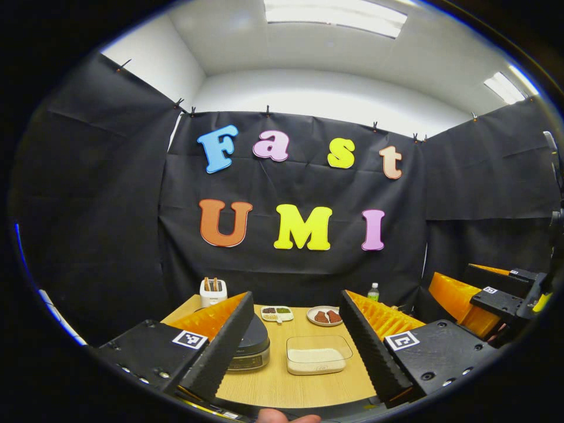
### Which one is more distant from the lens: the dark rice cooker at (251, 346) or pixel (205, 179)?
Pixel (205, 179)

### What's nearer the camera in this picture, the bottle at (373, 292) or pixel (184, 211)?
The bottle at (373, 292)

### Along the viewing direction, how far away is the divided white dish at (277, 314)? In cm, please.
75.0 cm

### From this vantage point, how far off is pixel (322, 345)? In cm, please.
49.1 cm

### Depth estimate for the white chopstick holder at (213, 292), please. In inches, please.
26.2 in

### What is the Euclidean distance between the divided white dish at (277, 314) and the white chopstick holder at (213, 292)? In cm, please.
31.4 cm

